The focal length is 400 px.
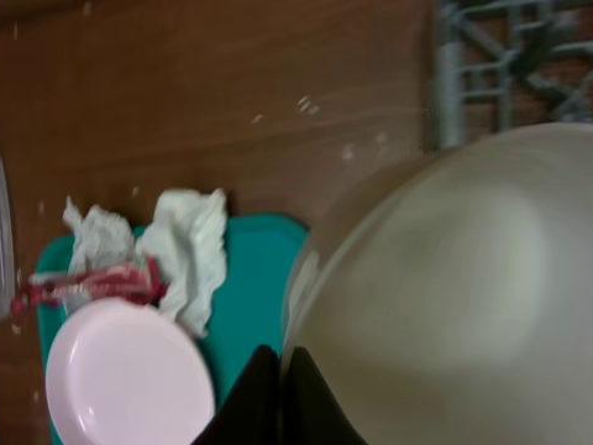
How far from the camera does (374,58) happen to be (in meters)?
0.329

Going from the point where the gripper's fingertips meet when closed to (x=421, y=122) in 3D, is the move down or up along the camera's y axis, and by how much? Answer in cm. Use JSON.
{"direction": "up", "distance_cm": 11.3}

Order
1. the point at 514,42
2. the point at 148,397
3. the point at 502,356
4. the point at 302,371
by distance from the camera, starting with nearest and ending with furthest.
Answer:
1. the point at 302,371
2. the point at 502,356
3. the point at 514,42
4. the point at 148,397

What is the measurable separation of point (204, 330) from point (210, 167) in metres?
0.151

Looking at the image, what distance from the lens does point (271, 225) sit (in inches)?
13.60

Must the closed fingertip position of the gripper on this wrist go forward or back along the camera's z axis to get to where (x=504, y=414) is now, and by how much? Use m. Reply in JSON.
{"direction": "forward", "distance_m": 0.038}

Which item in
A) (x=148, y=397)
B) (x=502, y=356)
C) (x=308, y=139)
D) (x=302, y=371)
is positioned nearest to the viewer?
(x=302, y=371)

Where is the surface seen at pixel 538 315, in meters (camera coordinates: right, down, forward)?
(0.078, 0.030, 0.132)

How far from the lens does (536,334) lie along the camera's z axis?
0.132 m

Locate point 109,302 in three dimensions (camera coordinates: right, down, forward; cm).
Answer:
(-17.8, 7.6, 37.2)

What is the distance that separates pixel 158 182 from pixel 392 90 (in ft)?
0.747

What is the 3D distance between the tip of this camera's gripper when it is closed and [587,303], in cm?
9.9

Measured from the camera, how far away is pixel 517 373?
0.439 feet

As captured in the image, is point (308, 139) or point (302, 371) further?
point (308, 139)

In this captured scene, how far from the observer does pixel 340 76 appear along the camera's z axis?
13.22 inches

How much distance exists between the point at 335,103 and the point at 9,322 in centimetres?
42.5

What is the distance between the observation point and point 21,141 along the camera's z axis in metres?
0.422

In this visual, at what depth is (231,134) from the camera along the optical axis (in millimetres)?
362

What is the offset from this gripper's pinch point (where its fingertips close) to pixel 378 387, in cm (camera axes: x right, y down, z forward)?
(3.1, 1.9, 3.7)

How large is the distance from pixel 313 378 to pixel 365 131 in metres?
0.283

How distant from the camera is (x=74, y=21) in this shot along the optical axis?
399 millimetres

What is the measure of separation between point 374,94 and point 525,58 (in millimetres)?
107

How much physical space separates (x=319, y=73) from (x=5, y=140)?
13.98 inches

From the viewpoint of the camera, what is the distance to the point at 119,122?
1.282 feet

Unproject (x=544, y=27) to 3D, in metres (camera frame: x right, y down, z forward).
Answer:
(0.172, -0.135, 0.283)

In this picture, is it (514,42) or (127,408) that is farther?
(127,408)
